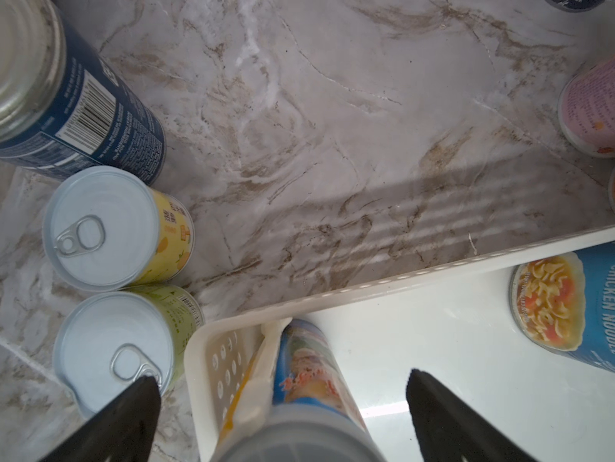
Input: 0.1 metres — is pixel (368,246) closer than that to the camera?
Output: no
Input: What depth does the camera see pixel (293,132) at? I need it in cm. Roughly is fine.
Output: Roughly 23 centimetres.
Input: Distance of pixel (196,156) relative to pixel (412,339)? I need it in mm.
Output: Somewhere around 232 millimetres.
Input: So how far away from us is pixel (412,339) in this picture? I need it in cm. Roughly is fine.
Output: Looks like 22 centimetres.
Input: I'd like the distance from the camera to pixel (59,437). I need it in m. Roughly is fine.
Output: 0.19 metres.
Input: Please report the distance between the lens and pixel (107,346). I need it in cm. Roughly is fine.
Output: Its depth is about 15 centimetres.
